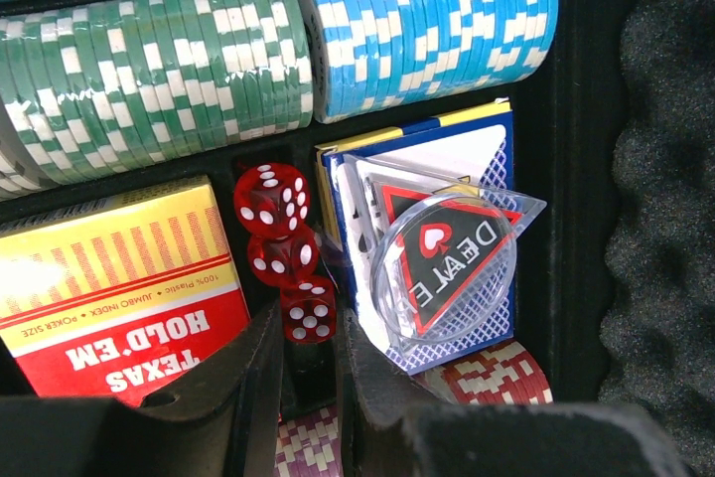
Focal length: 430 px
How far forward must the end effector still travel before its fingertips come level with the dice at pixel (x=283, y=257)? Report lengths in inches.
0.2 in.
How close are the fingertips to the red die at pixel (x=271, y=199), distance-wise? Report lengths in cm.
4.6 cm.
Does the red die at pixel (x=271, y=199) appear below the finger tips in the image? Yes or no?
No.
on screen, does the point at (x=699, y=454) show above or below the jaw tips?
Below.
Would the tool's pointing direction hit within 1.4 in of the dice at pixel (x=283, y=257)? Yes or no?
Yes.
